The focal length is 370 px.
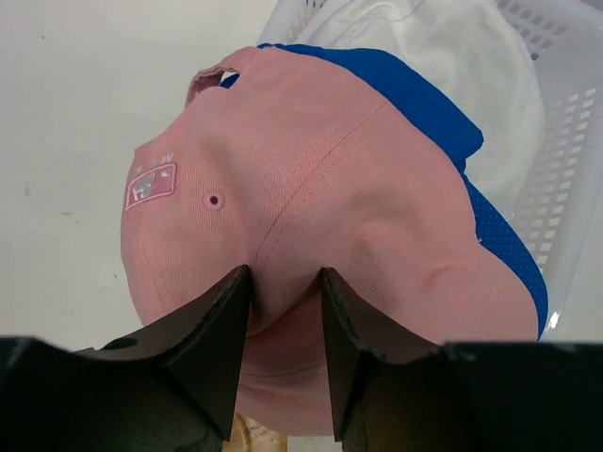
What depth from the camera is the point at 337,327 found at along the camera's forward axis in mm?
92

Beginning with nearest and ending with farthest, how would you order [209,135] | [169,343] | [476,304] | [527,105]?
[169,343], [209,135], [476,304], [527,105]

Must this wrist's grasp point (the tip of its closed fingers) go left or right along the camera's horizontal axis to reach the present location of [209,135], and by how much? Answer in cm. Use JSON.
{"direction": "left", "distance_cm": 3.0}

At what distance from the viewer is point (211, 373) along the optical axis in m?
0.09

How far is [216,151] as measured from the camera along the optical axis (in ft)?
0.47

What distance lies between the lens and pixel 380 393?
0.05 meters

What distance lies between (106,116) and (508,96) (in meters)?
0.34

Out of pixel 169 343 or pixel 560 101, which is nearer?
pixel 169 343

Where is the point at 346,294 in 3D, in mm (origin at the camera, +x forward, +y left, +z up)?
(109, -14, -19)

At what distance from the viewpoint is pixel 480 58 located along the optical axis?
217 millimetres

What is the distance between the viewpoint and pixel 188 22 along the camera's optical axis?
368 millimetres

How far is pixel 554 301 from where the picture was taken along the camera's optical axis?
10.13 inches

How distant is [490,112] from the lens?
0.22m

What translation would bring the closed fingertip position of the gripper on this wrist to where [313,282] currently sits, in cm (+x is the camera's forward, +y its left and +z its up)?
(-0.4, -1.0, -0.3)

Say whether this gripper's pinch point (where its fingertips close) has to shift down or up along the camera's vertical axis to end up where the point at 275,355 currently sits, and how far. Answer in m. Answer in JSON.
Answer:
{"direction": "down", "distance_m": 0.034}

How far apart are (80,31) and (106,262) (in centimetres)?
22.7

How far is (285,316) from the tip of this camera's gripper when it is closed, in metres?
0.02

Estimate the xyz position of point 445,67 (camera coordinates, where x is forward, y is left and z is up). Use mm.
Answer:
(222, -88, 99)

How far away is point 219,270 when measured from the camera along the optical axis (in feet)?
0.49

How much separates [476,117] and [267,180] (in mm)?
152

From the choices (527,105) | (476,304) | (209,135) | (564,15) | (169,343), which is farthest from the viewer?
(564,15)

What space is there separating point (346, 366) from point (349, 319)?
1.4cm

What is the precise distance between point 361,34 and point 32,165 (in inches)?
12.34

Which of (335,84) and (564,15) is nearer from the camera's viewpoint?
(335,84)

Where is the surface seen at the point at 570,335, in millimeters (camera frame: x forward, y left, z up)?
(364, -270, -105)

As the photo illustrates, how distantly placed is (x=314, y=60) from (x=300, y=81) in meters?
0.01

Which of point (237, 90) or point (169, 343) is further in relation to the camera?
point (237, 90)
